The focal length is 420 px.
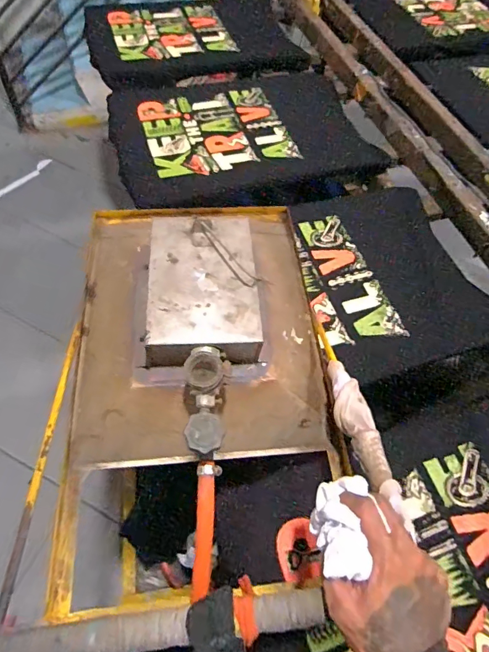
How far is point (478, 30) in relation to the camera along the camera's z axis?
1219 millimetres

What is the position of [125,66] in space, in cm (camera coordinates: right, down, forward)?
(-30.6, -66.9, 98.5)

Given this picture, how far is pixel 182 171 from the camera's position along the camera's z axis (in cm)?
86.8

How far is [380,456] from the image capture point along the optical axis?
1.651 feet

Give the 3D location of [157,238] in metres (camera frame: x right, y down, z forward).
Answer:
(-0.119, -0.121, 0.559)

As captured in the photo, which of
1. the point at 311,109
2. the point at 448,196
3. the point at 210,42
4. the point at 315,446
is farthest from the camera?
the point at 210,42

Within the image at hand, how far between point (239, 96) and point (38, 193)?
1310 millimetres

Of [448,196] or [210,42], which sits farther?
[210,42]

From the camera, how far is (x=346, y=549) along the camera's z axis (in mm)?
394

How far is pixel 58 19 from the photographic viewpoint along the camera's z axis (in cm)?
165.1

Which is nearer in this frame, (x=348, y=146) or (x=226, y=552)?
(x=226, y=552)

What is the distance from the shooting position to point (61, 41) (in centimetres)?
171.6

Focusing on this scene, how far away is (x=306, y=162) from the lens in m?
0.931

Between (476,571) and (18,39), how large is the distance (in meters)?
2.267

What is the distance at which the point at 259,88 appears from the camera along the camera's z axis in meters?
1.017

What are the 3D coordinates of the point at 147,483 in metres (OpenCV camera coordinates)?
(-0.118, 0.184, 0.546)

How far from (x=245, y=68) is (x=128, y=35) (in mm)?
334

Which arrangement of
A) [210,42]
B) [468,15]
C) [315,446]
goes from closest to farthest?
1. [315,446]
2. [210,42]
3. [468,15]

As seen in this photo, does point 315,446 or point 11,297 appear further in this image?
point 11,297

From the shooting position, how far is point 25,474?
1.029 m

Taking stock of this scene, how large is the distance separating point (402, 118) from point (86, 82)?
1.573 m

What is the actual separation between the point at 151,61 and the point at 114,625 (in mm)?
1134

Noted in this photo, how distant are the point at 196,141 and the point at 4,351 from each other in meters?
1.455
